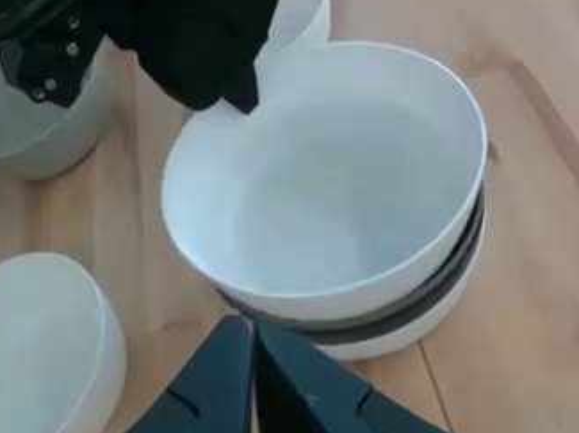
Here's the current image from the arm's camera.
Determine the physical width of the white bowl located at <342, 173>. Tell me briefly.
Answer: Roughly 152 mm.
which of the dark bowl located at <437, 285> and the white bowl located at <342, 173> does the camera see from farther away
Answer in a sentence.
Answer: The white bowl, it's more distant.
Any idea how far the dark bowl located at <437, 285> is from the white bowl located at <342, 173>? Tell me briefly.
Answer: Around 88 mm.
